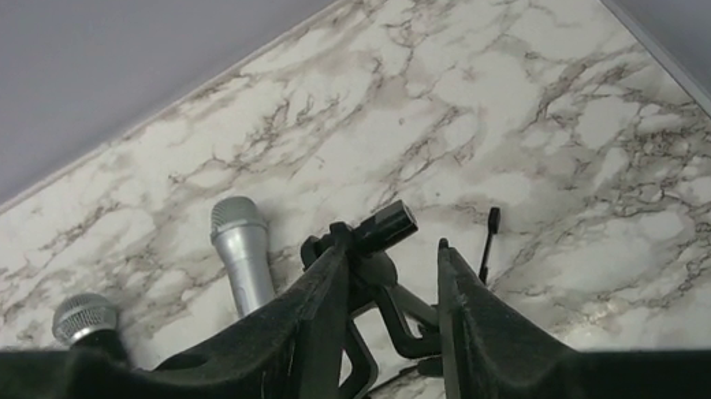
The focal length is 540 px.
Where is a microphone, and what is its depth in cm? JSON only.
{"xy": [239, 238], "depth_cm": 46.6}
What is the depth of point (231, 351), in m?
0.08
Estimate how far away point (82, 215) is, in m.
0.57
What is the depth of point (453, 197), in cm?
47.3
